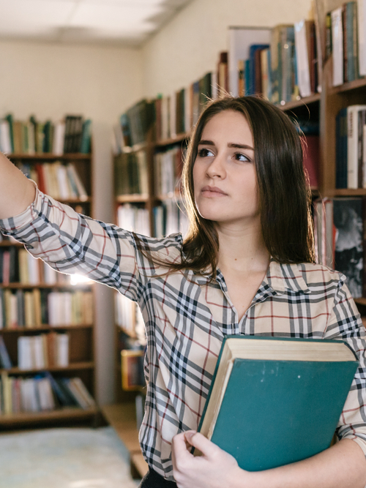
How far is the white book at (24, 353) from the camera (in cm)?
406.6
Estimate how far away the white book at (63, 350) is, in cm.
417.2
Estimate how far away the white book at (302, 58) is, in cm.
193.8
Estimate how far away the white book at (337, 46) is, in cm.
177.1
